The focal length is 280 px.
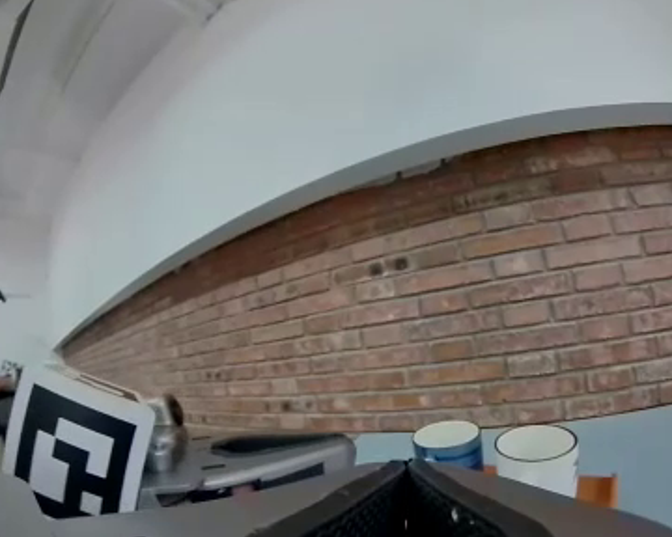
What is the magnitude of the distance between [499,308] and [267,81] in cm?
95.7

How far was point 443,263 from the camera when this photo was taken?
65.0cm

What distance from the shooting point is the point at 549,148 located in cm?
54.7

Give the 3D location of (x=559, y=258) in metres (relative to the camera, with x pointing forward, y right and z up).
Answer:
(0.508, 0.483, 0.043)

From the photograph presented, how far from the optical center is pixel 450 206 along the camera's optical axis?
25.94 inches

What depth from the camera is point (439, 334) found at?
62.9 cm

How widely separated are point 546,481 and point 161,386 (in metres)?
1.620

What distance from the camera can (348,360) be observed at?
2.466 feet

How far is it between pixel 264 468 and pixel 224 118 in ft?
3.581

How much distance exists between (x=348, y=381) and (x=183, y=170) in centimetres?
95.9

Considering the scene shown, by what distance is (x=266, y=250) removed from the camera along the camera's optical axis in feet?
3.153

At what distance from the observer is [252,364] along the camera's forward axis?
94.7cm

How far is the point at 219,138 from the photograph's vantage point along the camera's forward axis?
3.129 ft

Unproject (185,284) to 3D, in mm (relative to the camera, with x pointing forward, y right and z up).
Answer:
(1210, -647, -50)

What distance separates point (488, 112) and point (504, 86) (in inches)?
3.05

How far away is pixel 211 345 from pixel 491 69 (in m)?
1.225

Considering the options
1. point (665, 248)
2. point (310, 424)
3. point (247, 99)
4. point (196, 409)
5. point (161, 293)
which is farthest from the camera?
point (161, 293)

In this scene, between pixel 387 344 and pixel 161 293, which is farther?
pixel 161 293

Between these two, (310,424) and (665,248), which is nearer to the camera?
(665,248)

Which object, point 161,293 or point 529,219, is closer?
point 529,219

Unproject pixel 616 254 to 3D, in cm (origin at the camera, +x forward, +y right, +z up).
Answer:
(43.7, 59.9, 6.3)

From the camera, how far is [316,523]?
2.07 inches

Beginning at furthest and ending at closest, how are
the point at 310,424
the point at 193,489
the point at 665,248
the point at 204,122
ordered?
the point at 204,122 → the point at 310,424 → the point at 665,248 → the point at 193,489
